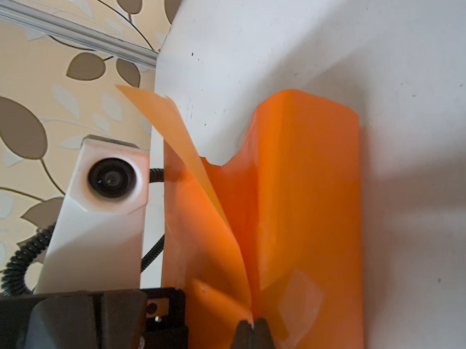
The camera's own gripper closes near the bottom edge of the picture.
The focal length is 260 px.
Q: How far am I from the paper @ 307,220, measured at the fingertips (millimetres)? Number only.
A: 49
